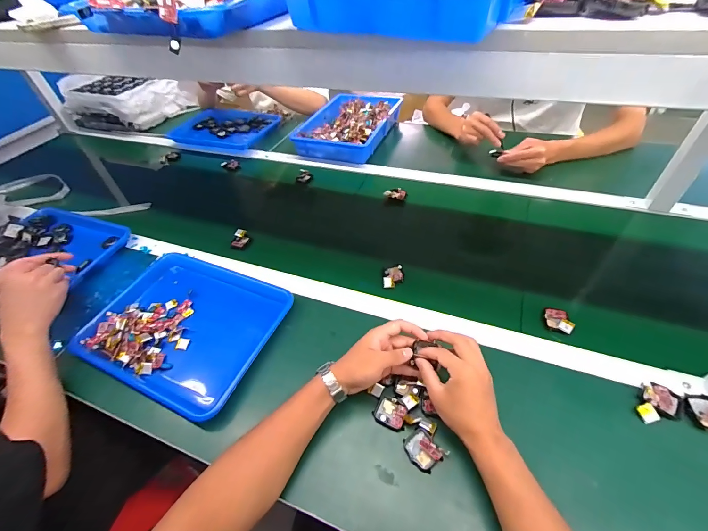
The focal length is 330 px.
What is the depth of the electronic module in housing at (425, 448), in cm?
43.5
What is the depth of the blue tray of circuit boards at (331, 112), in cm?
105.9
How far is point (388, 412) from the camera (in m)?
0.47
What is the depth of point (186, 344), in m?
0.59
